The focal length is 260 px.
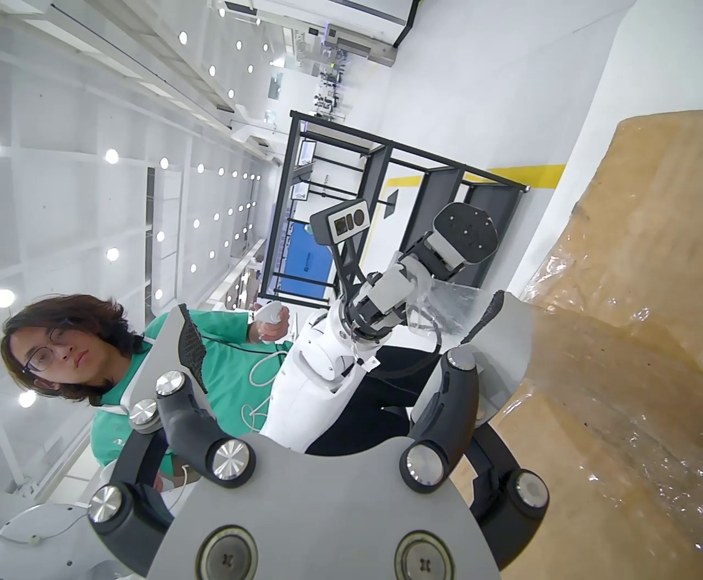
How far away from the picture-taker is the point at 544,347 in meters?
0.13

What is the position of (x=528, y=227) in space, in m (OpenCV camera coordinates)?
(0.850, -0.241, 1.121)

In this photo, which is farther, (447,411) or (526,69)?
(526,69)

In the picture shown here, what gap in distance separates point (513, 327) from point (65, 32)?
4760mm

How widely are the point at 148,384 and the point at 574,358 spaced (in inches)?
6.87

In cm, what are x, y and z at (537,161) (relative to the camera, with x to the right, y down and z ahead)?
(91.5, -54.5, 112.6)

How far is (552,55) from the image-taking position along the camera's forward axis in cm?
109.8

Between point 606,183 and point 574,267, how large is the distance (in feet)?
0.14

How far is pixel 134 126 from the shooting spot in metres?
3.89

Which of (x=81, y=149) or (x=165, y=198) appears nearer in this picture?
(x=81, y=149)

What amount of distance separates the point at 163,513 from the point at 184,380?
33 mm

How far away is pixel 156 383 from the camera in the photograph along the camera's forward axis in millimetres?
75

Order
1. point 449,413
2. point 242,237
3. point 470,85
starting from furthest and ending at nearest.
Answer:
1. point 242,237
2. point 470,85
3. point 449,413

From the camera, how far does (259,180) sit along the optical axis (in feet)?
19.46

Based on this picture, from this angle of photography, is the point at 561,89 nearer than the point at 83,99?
Yes

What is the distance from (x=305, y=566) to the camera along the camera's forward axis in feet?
0.14

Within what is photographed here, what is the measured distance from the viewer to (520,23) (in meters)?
1.33

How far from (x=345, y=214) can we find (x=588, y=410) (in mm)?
239

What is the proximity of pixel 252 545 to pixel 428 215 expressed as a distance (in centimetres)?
137.9

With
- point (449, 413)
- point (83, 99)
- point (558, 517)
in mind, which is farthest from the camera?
point (83, 99)

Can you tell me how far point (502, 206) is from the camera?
1.20 m

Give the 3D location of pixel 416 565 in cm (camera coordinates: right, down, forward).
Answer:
(1.4, 4.9, 4.2)

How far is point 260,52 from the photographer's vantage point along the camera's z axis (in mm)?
4925
